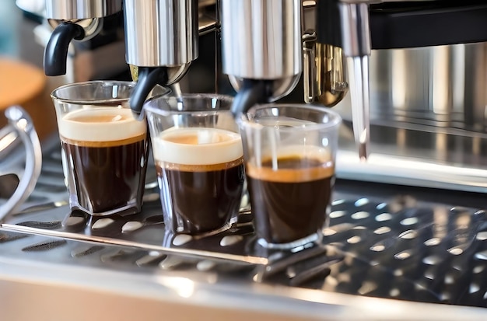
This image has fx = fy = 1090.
the black portafilter spout near 61,47 distance from viewpoint: 71.1 centimeters
the black portafilter spout near 61,47 distance from the glass espresso cup near 289,171: 17.1 centimeters
Euclidean distance the point at 173,158 to the point at 84,204: 9.1 centimeters
direct distance the point at 259,8–the point at 449,175: 23.6 centimeters
